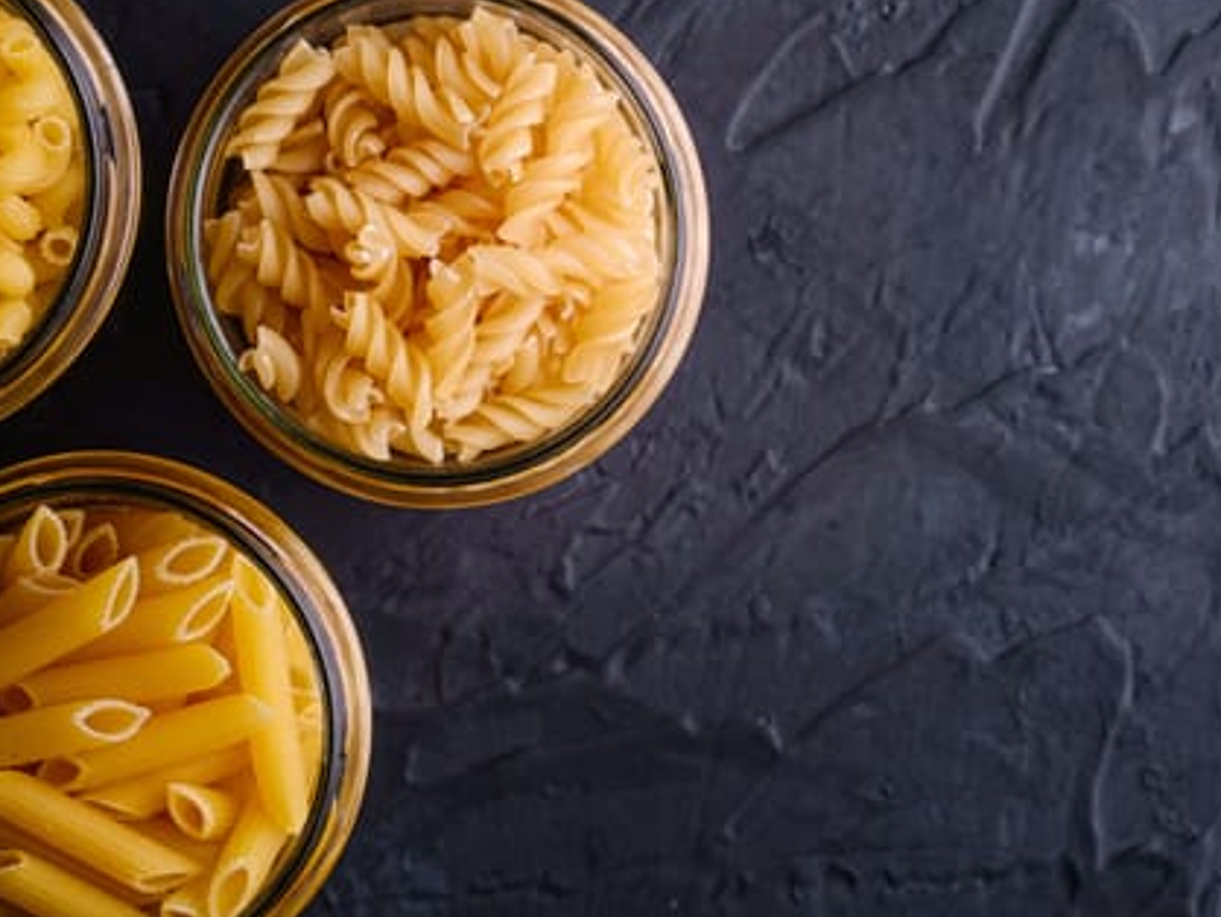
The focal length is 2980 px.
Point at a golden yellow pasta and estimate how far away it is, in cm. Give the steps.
Location: (273, 693)
Opposite edges: (246, 559), (290, 833)
Size in the image = sqrt((290 - 246)^2 + (833 - 559)^2) = 278 px
Real size: about 5.0 cm
Depth = focal length * real size / size in the image = 2980 * 5.0 / 278 = 53.6 cm
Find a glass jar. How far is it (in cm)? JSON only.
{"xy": [389, 16], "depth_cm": 56.3}
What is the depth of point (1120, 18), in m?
0.599
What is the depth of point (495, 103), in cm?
53.4
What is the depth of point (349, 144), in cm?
53.9
